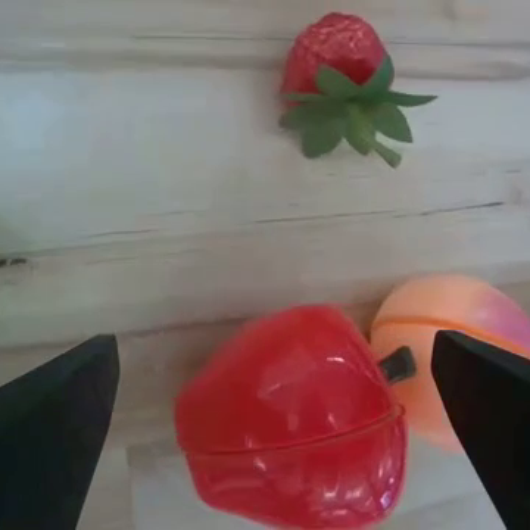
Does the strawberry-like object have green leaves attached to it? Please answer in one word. Yes
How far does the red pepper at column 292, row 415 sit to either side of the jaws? right 3 mm
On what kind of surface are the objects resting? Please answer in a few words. A pale, wood-grained surface
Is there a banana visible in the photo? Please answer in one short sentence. No, there is no banana visible in the photo.
